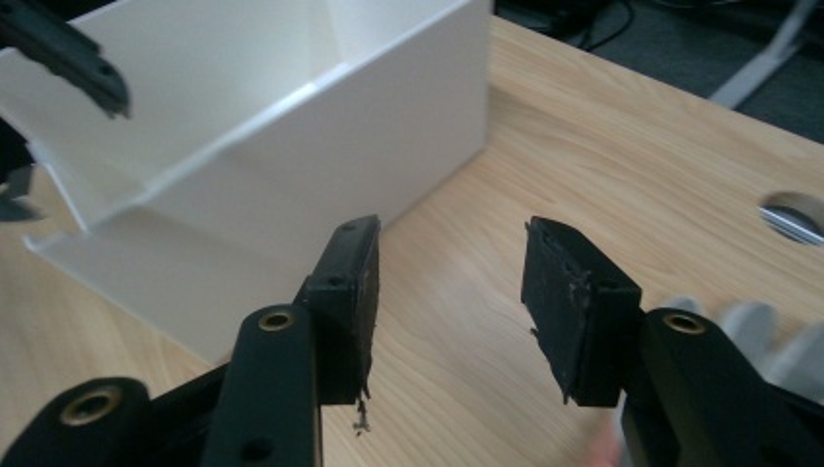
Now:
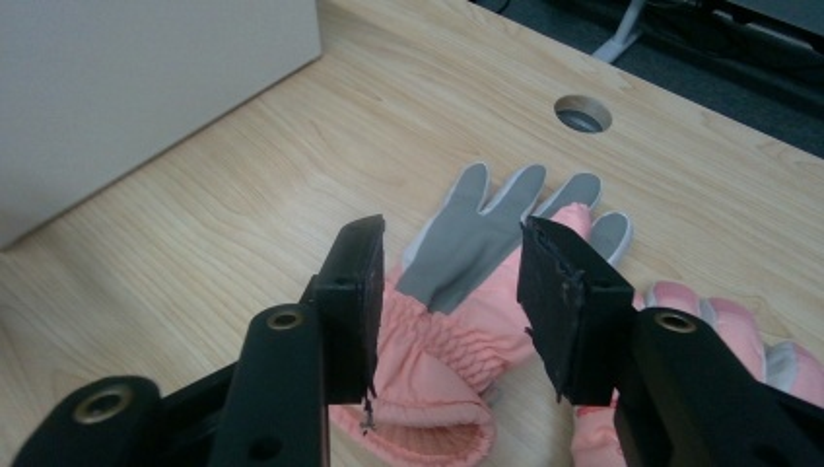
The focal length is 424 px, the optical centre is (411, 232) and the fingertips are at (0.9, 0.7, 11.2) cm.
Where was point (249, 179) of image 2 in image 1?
[426, 298]
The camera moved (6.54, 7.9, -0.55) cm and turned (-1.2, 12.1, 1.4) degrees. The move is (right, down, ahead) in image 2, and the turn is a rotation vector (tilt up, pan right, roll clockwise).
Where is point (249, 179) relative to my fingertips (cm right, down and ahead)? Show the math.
Match in image 1: (426, 298)
Lens distortion: small
Without the rotation = (426, 298) rotated by (1.2, -12.1, -1.4) degrees = (337, 291)
Parallax in y = 291 - 179 = 112 px
Pixels from centre = 291 - 232 = 59 px
Depth = (focal length * move down - pixels from centre * move ahead) / parallax = (424 * 7.9 - 59 * (-0.55)) / 112 = (3349.6 - (-32.45)) / 112 = 3382.05 / 112 = 30.2 cm
Right of the camera = (x - centre x) * depth / focal length = (249 - 411) * 30.2 / 424 = -11.5 cm
Down from the camera = (y - centre y) * depth / focal length = (179 - 232) * 30.2 / 424 = -3.8 cm
From the fingertips = (right, down, depth) - fingertips = (-11.5, -3.8, 30.2) - (0.9, 0.7, 11.2) = (-12.4, -4.5, 19.0) cm
Would the fingertips close on that exact spot? no
